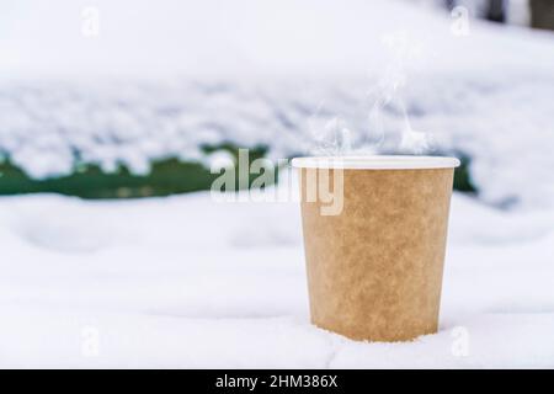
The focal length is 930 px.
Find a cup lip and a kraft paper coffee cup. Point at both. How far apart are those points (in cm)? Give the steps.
Cup lip: pixel (376, 163), depth: about 45.7 cm
Kraft paper coffee cup: pixel (376, 243), depth: about 46.3 cm
Offset in the image plane: about 4.0 cm
Depth offset = 46.3 - 45.7 = 0.6 cm
Distance = sqrt(offset in the image plane^2 + depth offset^2) = sqrt(4.0^2 + 0.6^2) = 4.0 cm
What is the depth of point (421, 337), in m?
0.48
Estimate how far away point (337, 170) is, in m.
0.46
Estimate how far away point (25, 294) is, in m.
0.57
